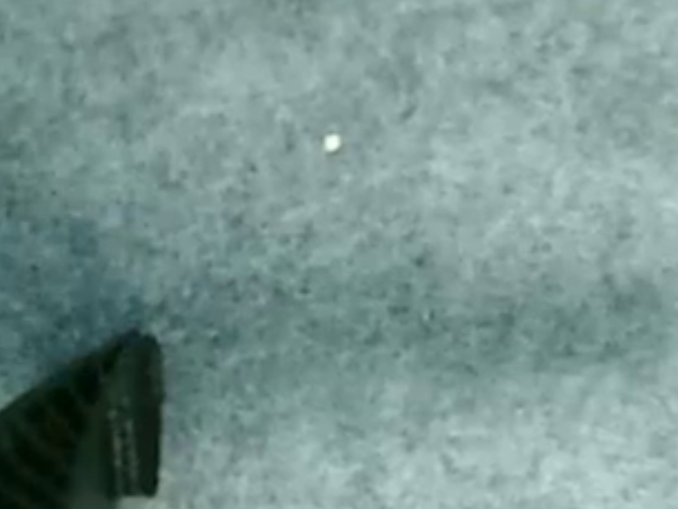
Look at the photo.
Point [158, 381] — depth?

116 mm

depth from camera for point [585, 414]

131 mm

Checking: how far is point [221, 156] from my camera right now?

114 mm

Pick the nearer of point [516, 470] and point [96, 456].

Point [96, 456]

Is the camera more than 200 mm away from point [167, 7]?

No

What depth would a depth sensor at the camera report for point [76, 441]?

101 mm

